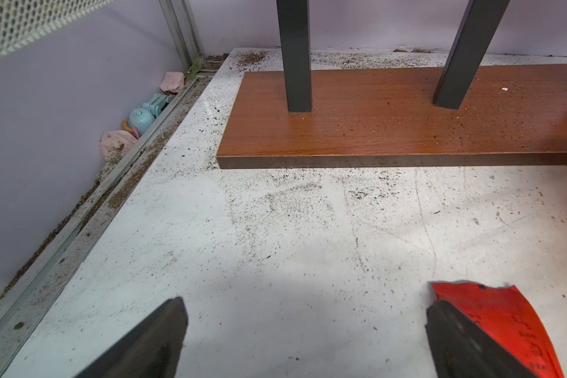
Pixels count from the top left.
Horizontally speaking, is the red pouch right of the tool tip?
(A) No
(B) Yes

B

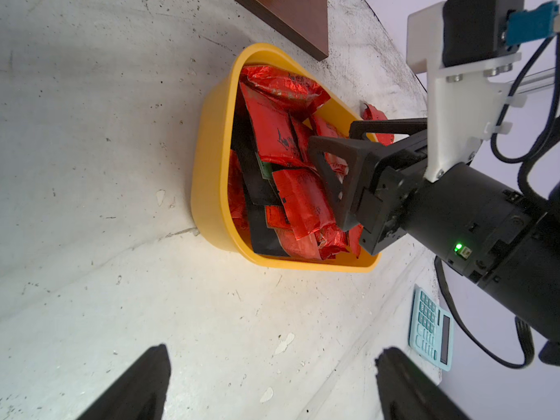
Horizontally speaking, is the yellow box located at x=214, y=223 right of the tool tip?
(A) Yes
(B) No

B

